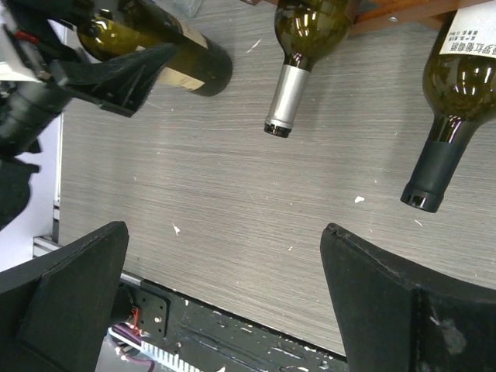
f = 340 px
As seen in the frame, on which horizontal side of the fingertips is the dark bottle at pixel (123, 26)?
left
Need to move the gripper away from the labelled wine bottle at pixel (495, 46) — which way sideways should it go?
left
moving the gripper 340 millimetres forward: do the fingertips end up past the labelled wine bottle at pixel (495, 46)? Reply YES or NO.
YES
